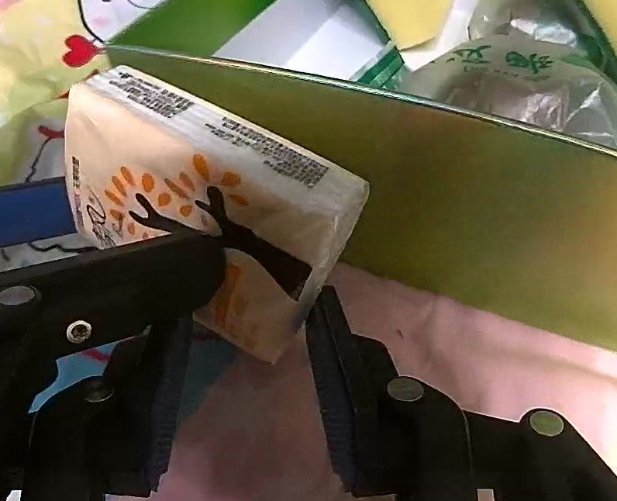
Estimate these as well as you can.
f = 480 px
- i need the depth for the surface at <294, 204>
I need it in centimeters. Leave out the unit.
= 9.1
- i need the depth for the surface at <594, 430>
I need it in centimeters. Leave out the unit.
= 11.6
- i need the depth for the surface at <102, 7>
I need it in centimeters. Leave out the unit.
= 31.4
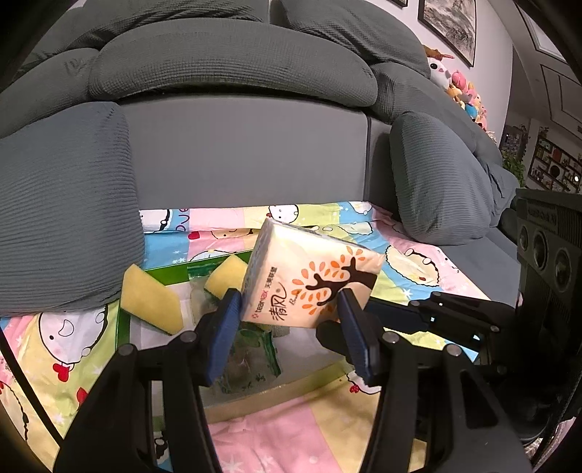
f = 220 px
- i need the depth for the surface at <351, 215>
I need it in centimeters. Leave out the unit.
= 58.7
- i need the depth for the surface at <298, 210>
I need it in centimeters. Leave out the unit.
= 52.6
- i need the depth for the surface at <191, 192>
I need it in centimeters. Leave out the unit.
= 44.5
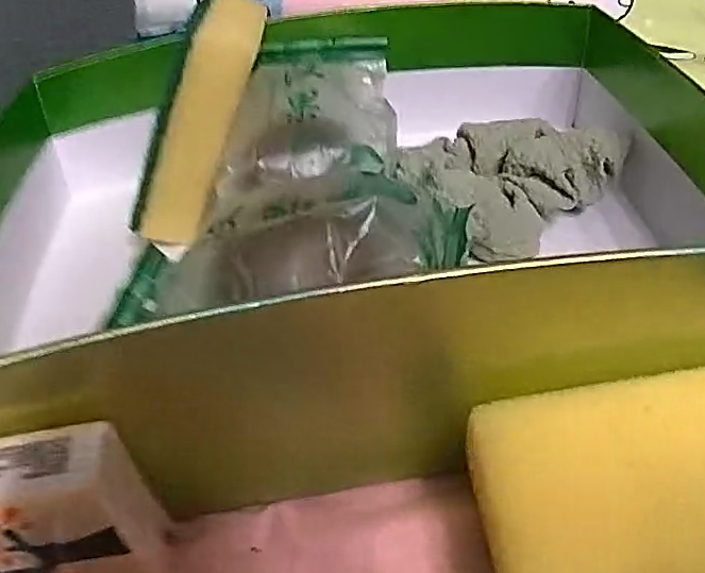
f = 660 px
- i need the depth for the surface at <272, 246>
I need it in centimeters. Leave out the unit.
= 17.3
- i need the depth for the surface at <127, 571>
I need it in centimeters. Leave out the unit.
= 13.7
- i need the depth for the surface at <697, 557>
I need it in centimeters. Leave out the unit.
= 12.0
